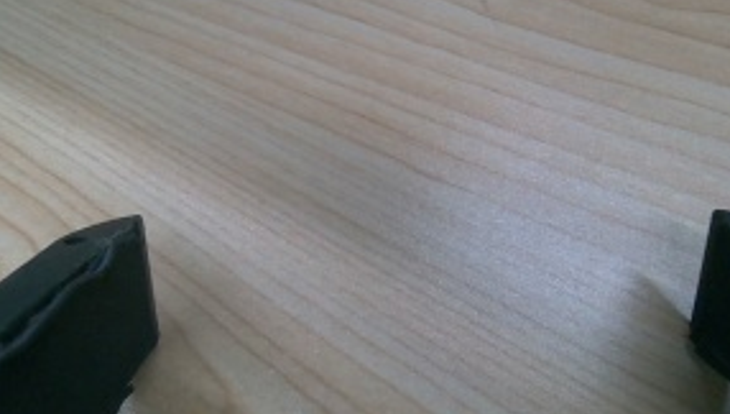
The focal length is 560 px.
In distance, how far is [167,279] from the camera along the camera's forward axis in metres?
0.102

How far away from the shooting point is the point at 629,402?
0.302 ft

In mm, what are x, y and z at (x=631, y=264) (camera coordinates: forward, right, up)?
(102, 49, -11)

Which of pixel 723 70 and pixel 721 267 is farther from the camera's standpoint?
pixel 723 70

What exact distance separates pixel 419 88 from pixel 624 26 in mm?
51

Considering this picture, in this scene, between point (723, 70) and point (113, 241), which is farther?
point (723, 70)

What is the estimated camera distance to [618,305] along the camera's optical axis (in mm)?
99

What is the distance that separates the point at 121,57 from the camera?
12.4 centimetres

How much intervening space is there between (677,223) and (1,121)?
139 millimetres

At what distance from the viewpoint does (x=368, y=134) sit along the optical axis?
0.115 metres

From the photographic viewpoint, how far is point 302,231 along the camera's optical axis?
106 mm

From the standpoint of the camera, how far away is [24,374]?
0.184 feet

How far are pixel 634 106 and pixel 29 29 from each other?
0.137 meters

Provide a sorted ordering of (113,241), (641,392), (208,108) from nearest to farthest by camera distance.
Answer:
1. (113,241)
2. (641,392)
3. (208,108)

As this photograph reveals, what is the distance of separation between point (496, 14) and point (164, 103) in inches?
3.06

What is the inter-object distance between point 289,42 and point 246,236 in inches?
1.87

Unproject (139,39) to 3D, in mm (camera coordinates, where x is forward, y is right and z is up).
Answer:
(126, -52, 38)

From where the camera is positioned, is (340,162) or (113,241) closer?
(113,241)

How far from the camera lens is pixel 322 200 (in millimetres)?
108

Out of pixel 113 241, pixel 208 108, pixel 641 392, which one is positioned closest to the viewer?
pixel 113 241

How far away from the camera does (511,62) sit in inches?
4.80

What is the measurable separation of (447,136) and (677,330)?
0.181 ft

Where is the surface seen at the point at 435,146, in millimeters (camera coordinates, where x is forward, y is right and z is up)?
(113, 14, 12)
